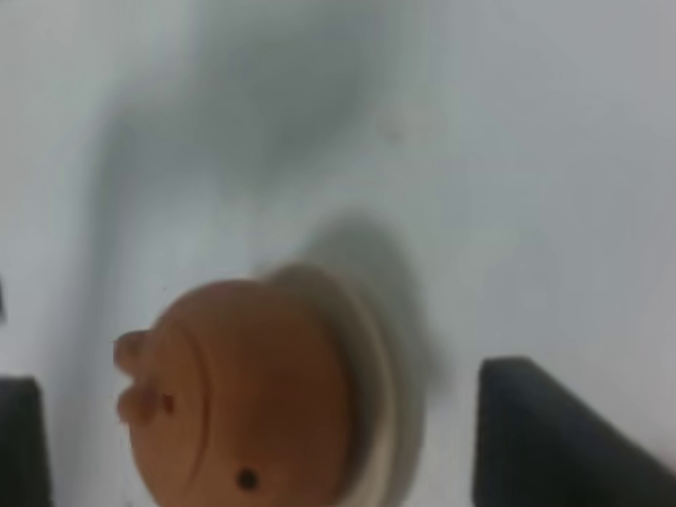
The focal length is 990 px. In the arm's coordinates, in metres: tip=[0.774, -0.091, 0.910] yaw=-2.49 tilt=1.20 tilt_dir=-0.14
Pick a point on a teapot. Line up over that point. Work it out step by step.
Teapot: at (235, 407)
Going straight down, the gripper lands: right of the picture
Error right in the picture ≈ -0.191 m
Error up in the picture ≈ 0.021 m
Picture right, in the arm's axes = (cos(yaw), sin(yaw)) = (cos(-2.49), sin(-2.49)) = (-0.795, -0.606)
Picture up, in the arm's axes = (-sin(yaw), cos(yaw)) = (0.606, -0.795)
Move = error right × picture right + error up × picture up = -0.191 × (-0.795, -0.606) + 0.021 × (0.606, -0.795) = (0.165, 0.099) m
Target = tip + move = (0.774, -0.091) + (0.165, 0.099) = (0.939, 0.008) m
Length of the move = √(0.165² + 0.099²) = 0.192 m
Already lined up (within 0.02 m)? 0.192 ≥ 0.02, so no
